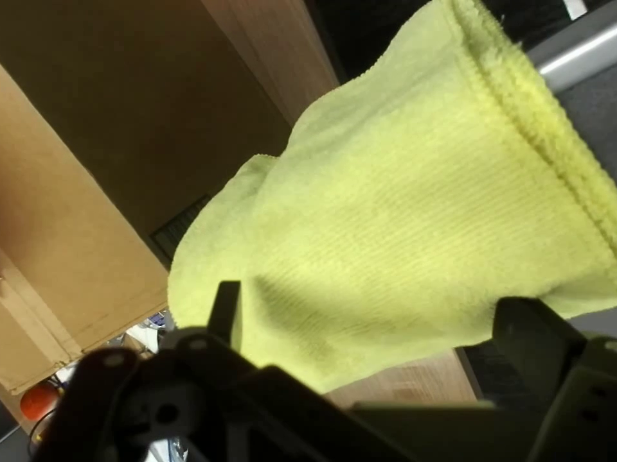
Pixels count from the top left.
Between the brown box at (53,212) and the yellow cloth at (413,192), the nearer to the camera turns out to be the yellow cloth.
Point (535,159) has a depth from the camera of 4.5 inches.
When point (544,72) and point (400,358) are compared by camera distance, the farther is point (400,358).
